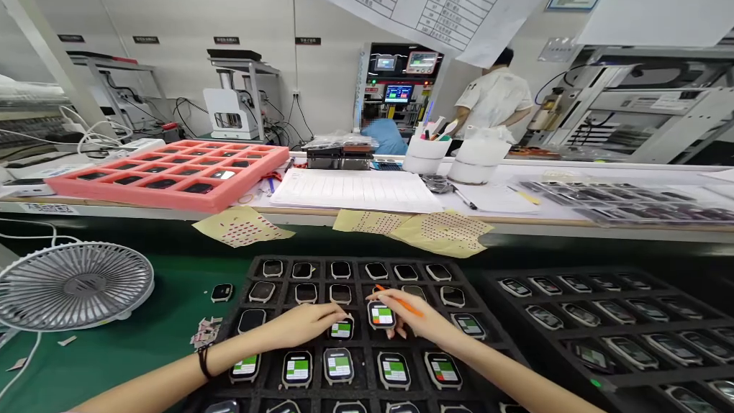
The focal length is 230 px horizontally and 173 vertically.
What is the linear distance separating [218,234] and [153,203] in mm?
127

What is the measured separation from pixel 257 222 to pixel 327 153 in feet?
0.96

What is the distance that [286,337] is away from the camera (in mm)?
245

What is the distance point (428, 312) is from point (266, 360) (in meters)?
0.24

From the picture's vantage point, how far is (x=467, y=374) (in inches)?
12.32

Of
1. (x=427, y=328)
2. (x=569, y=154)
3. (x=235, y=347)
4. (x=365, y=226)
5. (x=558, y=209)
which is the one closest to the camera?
(x=235, y=347)

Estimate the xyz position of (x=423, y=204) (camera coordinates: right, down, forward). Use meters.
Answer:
(0.096, -0.003, 0.430)

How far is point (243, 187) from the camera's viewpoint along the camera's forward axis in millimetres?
392

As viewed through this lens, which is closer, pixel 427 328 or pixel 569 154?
pixel 427 328

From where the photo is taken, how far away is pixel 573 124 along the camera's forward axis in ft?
4.48

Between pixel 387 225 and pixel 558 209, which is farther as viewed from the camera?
pixel 558 209

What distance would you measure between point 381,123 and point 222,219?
7.040 feet

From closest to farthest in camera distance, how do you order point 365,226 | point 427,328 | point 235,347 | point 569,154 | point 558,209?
point 235,347
point 427,328
point 365,226
point 558,209
point 569,154

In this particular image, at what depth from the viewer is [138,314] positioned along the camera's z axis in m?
0.34

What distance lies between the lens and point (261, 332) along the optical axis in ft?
0.82

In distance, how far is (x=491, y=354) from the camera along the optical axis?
27.9 centimetres

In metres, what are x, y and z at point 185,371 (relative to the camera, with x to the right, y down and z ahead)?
(-0.190, 0.233, 0.193)

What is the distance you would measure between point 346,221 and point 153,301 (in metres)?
0.45

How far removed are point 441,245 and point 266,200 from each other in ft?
1.13

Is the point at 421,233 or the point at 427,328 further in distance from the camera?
the point at 421,233

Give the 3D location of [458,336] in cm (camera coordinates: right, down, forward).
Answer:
(10.9, 20.9, 28.6)

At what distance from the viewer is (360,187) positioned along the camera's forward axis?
1.535ft

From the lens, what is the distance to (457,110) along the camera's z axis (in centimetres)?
218.7
